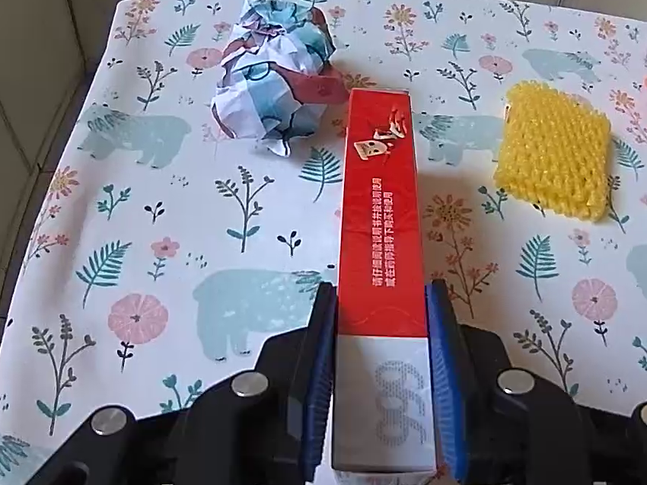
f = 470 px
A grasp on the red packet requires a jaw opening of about 0.9 inches.
